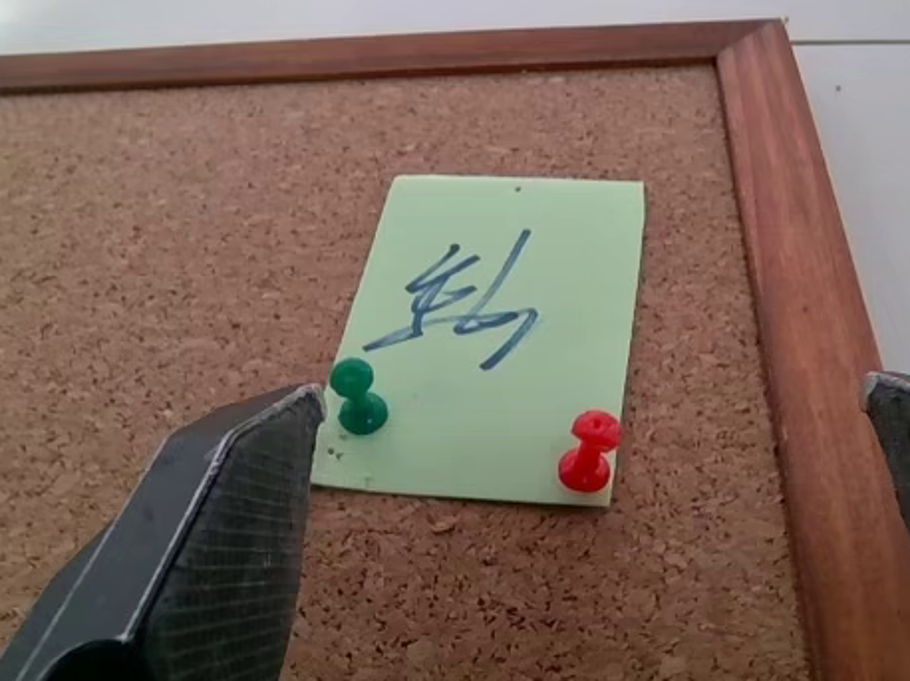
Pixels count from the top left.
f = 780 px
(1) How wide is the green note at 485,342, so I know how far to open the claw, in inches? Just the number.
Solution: 2.0
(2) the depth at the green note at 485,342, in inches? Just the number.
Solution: 5.4
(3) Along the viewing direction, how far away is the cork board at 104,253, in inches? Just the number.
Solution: 6.4
